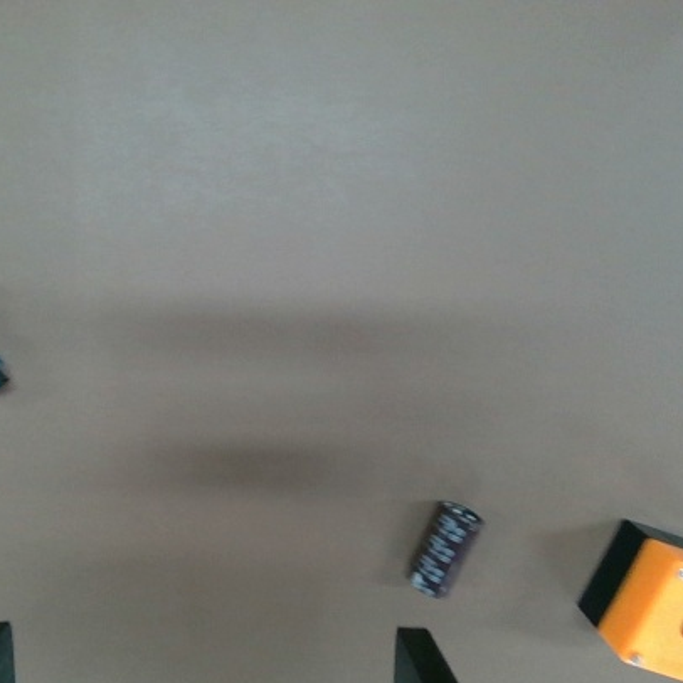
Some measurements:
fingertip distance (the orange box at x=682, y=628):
392 millimeters
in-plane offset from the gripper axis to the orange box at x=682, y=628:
right: 290 millimeters, down: 112 millimeters
